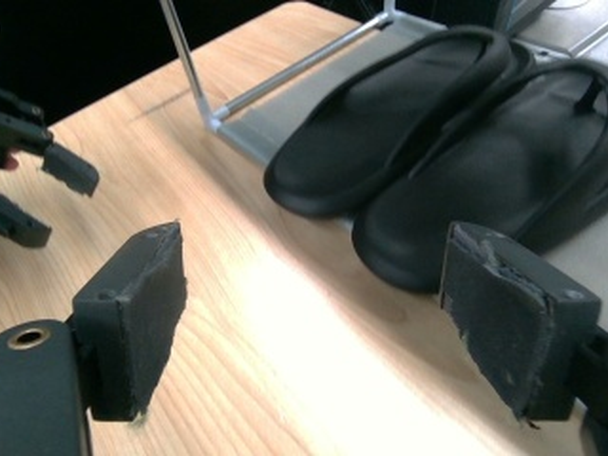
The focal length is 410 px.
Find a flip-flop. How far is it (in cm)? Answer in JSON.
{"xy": [570, 137], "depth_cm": 29.7}
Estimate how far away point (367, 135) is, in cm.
31.5
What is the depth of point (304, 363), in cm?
25.2
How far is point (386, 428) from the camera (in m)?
0.223
